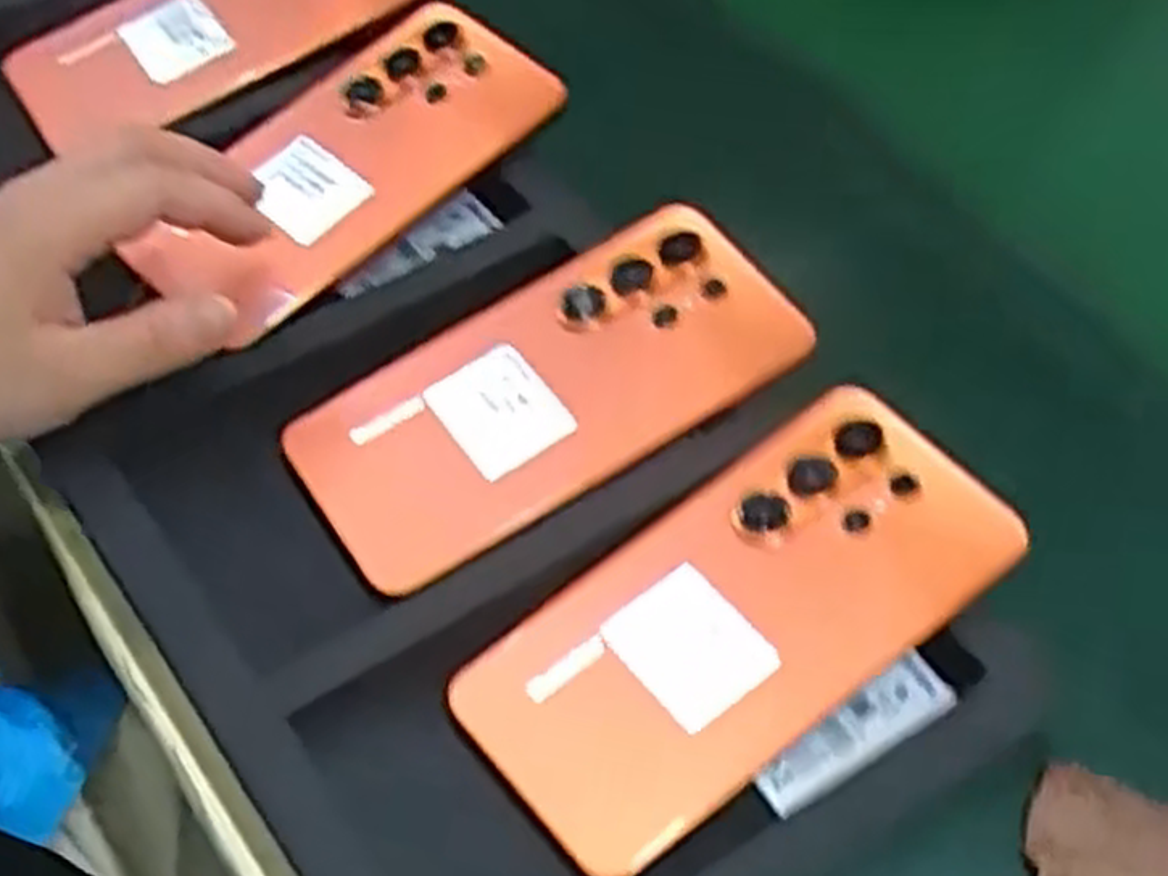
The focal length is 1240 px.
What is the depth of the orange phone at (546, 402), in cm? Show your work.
Edge pixels: (327, 523), (758, 268)
Actual size across the view ≈ 16.8 cm
Apparent size = √((758 - 327)² + (523 - 268)²) = 501 px
Depth = focal length · actual size / apparent size = 1240 · 16.8 / 501 = 41.6 cm
